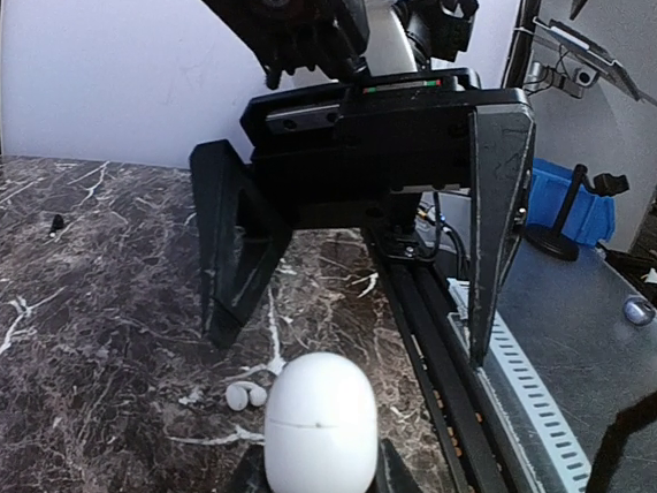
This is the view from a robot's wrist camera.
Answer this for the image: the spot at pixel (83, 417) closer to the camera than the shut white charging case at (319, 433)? No
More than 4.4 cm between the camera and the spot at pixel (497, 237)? Yes
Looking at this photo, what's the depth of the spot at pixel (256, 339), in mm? 306 mm
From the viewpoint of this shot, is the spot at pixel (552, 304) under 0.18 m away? No
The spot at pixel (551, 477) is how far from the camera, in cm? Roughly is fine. 22 cm
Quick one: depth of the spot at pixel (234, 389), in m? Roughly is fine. 0.25 m
